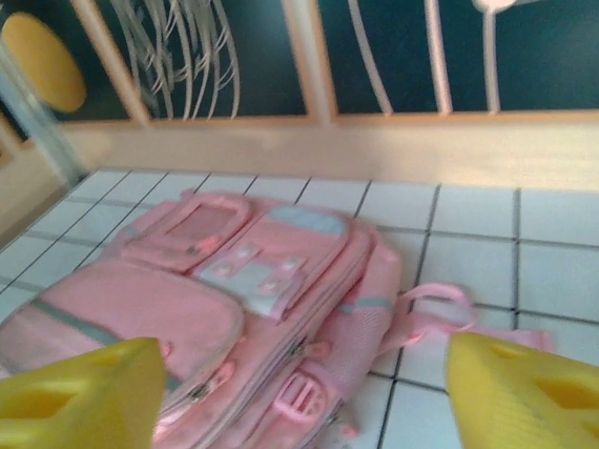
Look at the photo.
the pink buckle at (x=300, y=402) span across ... 1.4 inches
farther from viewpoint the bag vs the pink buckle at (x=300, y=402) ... The bag
